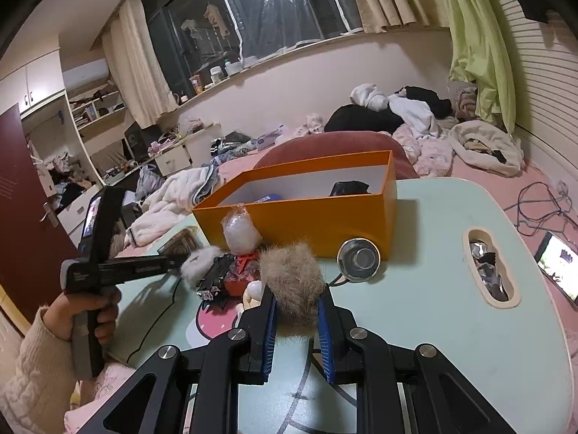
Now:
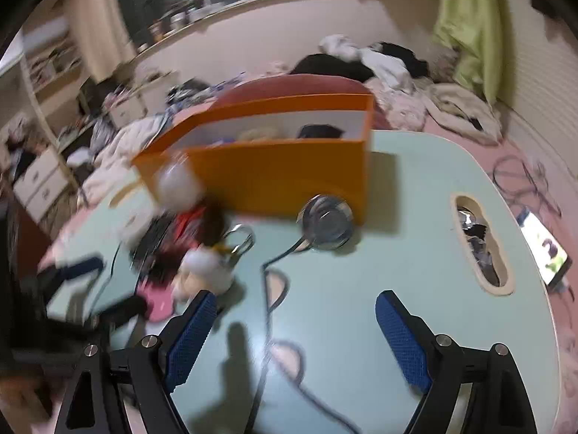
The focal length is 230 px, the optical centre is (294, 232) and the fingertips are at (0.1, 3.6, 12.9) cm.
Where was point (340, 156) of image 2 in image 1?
[366, 207]
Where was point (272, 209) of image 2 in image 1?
[316, 250]
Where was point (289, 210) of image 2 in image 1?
[328, 251]
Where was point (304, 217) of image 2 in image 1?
[341, 256]
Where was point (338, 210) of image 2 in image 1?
[367, 249]
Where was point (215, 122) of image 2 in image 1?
[263, 179]
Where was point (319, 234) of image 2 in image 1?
[354, 268]
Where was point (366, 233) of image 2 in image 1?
[391, 267]
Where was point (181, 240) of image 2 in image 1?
[242, 276]
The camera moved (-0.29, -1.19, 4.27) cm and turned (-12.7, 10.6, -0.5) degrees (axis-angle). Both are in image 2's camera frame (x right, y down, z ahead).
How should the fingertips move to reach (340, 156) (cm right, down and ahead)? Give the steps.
Match in image 1: (366, 207)
Lens distortion: small
With the camera's turn undone = (366, 207) rotated by (12.7, -10.6, 0.5) degrees = (324, 156)
Shift in x = 324 - 340 = -16 px
Pixels from centre = 324 - 294 = 30 px
Depth = (focal length * move right - pixels from centre * move ahead) / shift = (230 * (-0.29) - 30 * 4.27) / (-16) = (-66.7 - 128.1) / (-16) = -194.8 / (-16) = 12.2 cm
Right of the camera ≈ 2.6 cm
Down from the camera ≈ -4.3 cm
Offset = (right, down, depth) - fingertips = (2.6, -4.3, 12.2) - (0.1, 3.6, 12.9) = (2.5, -7.9, -0.7) cm
Between the fingers? no
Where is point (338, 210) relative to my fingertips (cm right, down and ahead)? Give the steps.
Match in image 1: (367, 249)
Lens distortion: too large to triangulate
Depth ≈ 14.6 cm
Right of the camera = (x - centre x) * depth / focal length = (338 - 294) * 14.6 / 230 = 2.8 cm
Down from the camera = (y - centre y) * depth / focal length = (210 - 232) * 14.6 / 230 = -1.4 cm
Offset = (right, down, depth) - fingertips = (2.8, -1.4, 14.6) - (0.1, 3.6, 12.9) = (2.7, -5.0, 1.7) cm
Between the fingers? no
